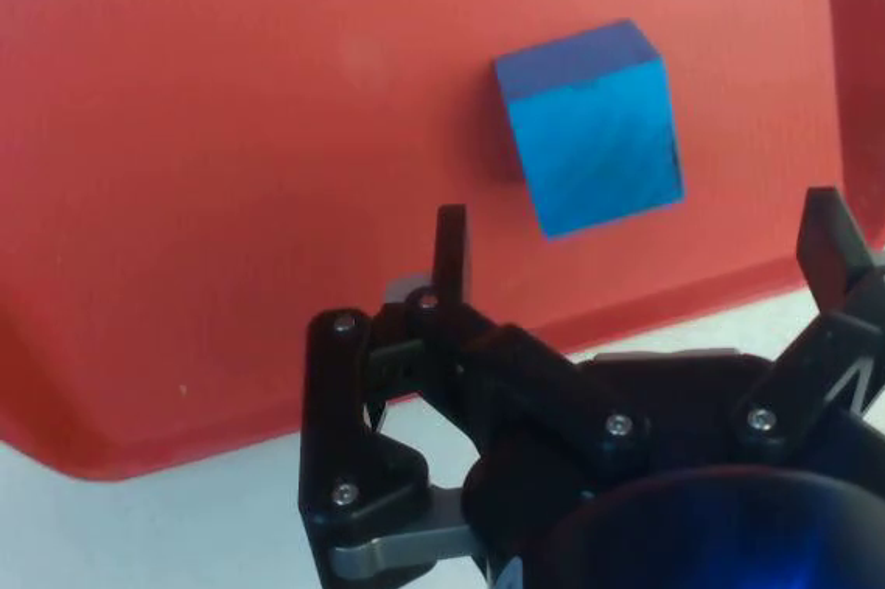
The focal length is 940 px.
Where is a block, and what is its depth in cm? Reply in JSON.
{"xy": [591, 128], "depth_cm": 29.5}
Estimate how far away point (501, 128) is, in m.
0.345
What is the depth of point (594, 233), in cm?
37.2
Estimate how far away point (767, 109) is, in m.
0.349
